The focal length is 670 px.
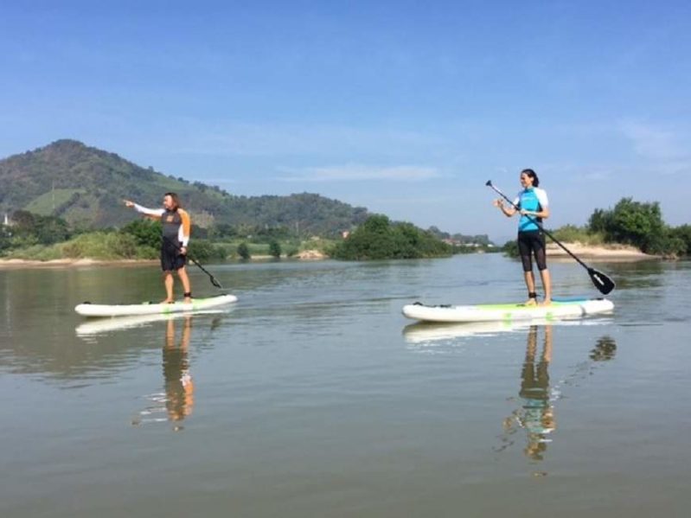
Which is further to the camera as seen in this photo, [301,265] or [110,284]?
[301,265]

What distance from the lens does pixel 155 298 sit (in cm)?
1790

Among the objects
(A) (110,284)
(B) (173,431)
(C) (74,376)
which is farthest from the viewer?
(A) (110,284)

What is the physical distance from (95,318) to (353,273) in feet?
70.4

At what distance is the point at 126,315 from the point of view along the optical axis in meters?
13.1

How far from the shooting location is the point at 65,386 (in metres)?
6.49

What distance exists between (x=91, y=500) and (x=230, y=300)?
11193 millimetres

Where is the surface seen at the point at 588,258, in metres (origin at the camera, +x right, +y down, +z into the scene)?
(23.19, -0.08, 64.01)

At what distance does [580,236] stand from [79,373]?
72.5 meters

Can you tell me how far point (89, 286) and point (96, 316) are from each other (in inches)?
576

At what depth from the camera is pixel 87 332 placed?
10.6m

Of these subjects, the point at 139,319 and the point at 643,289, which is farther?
the point at 643,289

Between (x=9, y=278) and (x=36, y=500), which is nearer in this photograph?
(x=36, y=500)

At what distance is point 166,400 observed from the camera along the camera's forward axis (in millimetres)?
5749

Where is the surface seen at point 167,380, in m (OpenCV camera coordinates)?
(-1.77, 1.20, 6.65)

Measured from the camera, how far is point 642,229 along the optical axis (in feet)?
228

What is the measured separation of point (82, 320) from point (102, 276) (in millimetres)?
29335

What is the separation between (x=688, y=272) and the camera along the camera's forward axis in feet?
84.1

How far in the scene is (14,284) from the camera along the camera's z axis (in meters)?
30.8

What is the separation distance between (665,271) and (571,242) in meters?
47.7

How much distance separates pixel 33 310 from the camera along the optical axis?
15433 mm

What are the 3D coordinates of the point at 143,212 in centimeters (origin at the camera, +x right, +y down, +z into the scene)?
(-411, -95, 1368)

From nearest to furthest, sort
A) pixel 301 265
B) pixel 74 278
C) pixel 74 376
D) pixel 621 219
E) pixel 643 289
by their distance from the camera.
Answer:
pixel 74 376 < pixel 643 289 < pixel 74 278 < pixel 301 265 < pixel 621 219
